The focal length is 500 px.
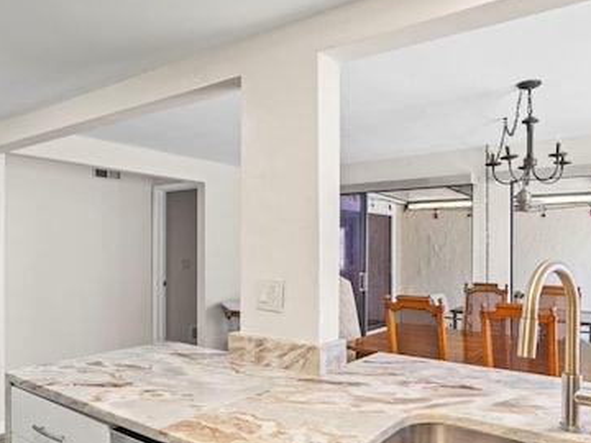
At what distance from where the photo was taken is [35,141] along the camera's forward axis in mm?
3279

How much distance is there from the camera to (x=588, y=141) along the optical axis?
3954 millimetres

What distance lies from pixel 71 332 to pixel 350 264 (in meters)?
3.02

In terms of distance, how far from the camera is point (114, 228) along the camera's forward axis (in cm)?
535

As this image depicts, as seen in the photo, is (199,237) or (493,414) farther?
(199,237)

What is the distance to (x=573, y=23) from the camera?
6.71 feet

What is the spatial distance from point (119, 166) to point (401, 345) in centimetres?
289

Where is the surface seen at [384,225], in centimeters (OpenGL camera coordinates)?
(136, -7, -744)

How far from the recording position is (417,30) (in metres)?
1.57

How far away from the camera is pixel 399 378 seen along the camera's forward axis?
1.57 metres

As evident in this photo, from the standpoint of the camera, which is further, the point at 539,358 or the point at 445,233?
the point at 445,233

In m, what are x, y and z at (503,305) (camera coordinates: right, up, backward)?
(1.05, -0.43, -2.43)

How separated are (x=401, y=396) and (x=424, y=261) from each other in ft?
21.3

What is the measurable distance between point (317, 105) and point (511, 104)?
1943mm

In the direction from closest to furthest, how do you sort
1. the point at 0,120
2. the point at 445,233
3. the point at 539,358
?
the point at 539,358, the point at 0,120, the point at 445,233

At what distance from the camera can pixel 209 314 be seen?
17.4 ft

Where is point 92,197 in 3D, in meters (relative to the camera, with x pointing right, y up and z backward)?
(-2.02, 0.23, -5.17)

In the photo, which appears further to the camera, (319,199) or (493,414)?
(319,199)

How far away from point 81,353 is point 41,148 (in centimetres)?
221

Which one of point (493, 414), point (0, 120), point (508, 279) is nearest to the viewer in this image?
point (493, 414)

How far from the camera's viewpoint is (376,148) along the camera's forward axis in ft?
15.2

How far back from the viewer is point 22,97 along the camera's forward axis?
286 centimetres

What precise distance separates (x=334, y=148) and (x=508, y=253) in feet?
10.6
